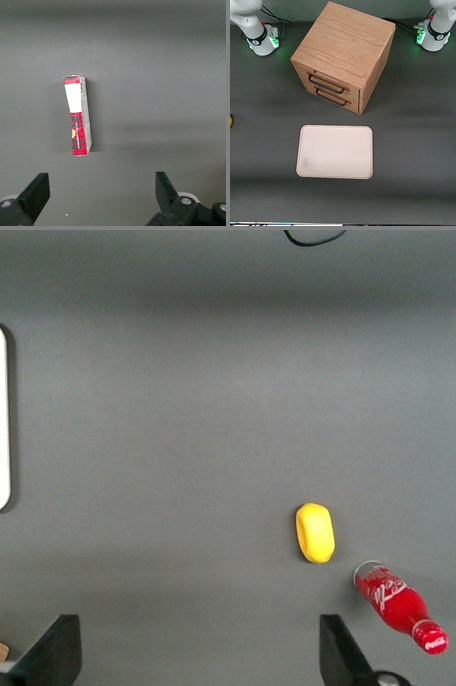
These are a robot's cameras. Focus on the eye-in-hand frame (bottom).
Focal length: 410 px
### The bottle at (400, 607): how far in front of the fingers, along the direction the hand points?
27.7 cm

### How far do I shift left or right to line up with the bottle at (400, 607)?
20.6 cm right

